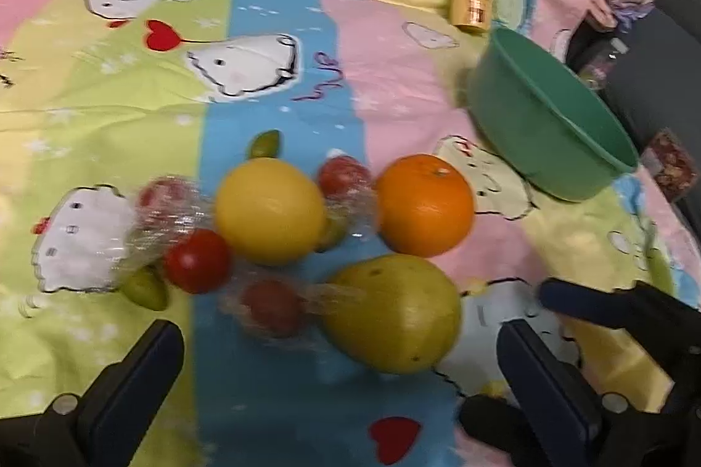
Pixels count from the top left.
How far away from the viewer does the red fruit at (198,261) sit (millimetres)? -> 166
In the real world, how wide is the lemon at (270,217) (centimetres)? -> 6
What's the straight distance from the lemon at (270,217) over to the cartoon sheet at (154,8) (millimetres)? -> 297
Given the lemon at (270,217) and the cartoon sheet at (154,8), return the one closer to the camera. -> lemon
